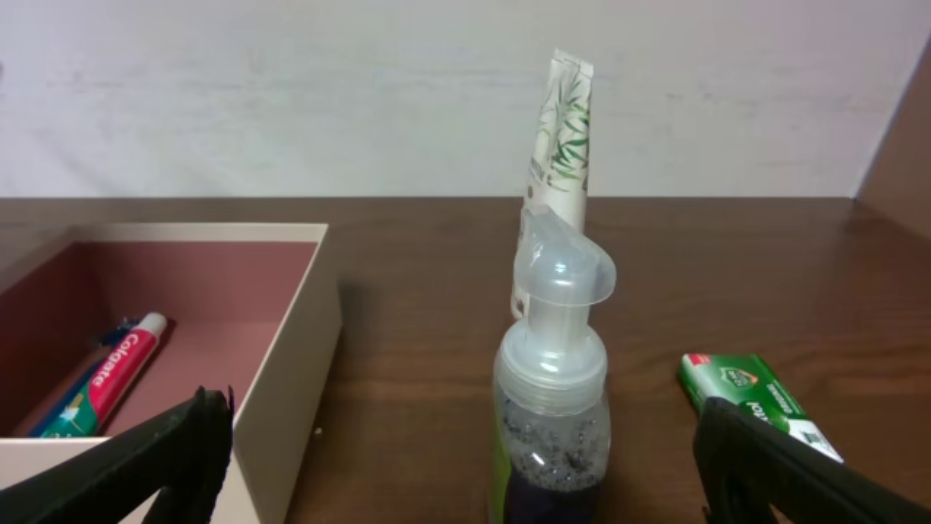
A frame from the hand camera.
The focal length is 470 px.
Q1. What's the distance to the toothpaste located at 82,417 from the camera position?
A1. 28.4 centimeters

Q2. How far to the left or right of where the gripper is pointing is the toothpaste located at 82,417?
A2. left 23.1 centimeters

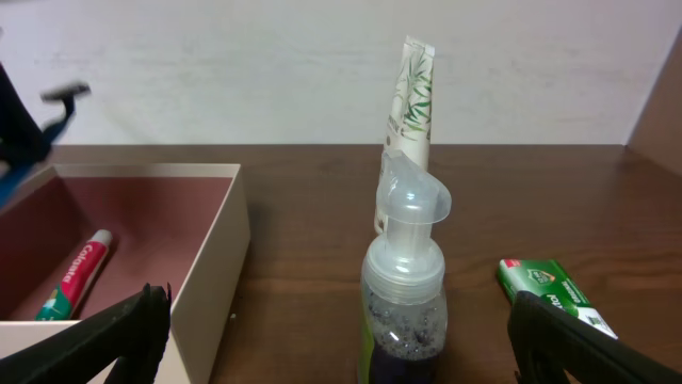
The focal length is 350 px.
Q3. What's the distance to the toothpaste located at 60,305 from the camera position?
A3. 28.4 centimeters

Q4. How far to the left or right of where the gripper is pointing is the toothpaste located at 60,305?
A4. left 23.1 centimeters

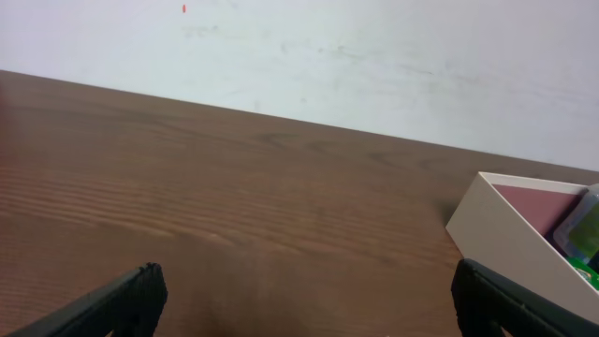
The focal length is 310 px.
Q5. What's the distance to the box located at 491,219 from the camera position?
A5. 32.3 centimeters

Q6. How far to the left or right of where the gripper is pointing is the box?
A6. right 20.3 centimeters

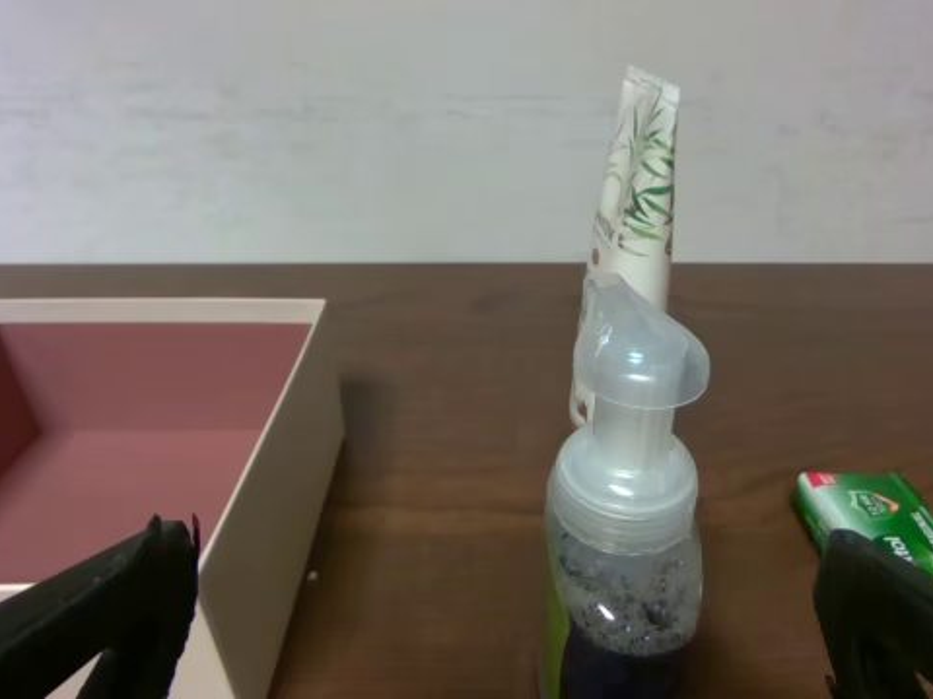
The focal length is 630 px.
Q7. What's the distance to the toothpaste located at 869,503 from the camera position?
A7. 30.1 centimeters

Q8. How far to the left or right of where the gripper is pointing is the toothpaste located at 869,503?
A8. right 17.5 centimeters

